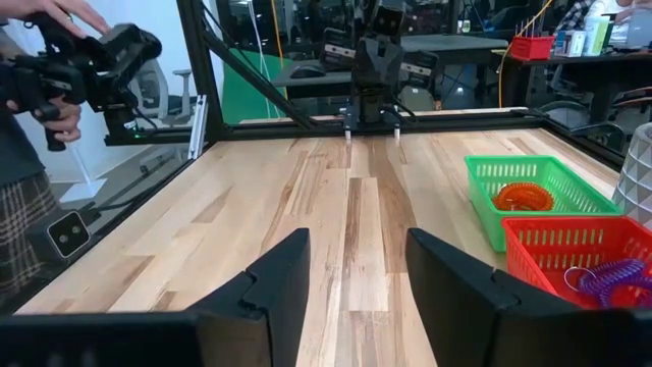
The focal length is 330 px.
- the grey patterned plant pot at [633, 195] offset left or right (cm; count right as positive): +26.0
- depth of the grey patterned plant pot at [633, 195] (cm): 29.1
- lateral move to align with the orange spring keychain at [522, 195] (cm; use signs: + is right): +22.0
- gripper advance to level with the orange spring keychain at [522, 195] (cm): 26.9
